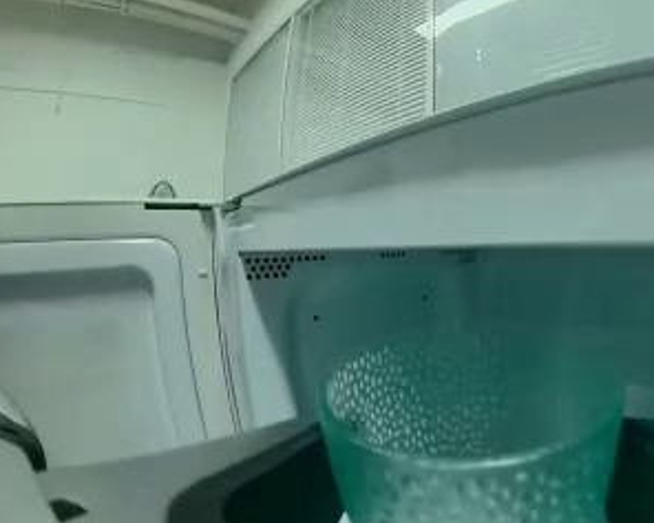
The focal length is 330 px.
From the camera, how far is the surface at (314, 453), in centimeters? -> 7.7 centimeters
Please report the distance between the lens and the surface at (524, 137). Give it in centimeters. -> 5.6 centimeters
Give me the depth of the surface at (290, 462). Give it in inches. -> 2.7 inches
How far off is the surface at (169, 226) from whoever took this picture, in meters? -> 0.212 meters
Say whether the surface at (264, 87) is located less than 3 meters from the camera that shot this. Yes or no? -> Yes
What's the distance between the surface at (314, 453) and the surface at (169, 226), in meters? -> 0.176 meters
